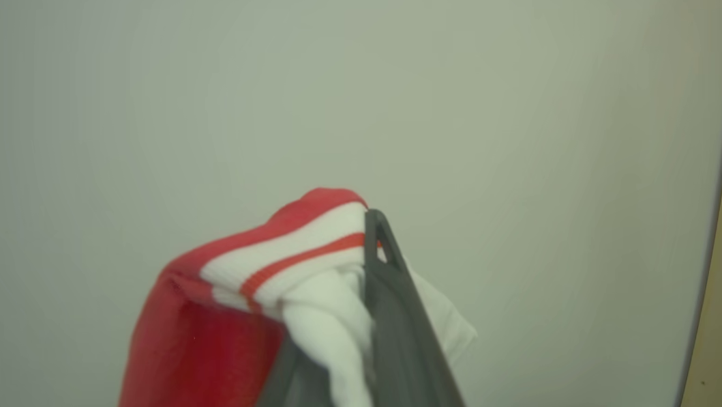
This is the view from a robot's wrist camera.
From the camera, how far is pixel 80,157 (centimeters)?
52.1 cm
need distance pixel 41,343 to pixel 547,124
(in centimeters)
105.0 cm
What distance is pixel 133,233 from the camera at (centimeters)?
55.0 cm
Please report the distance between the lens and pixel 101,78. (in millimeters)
527 mm
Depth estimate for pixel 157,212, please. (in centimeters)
55.9 cm
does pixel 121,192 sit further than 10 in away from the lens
yep
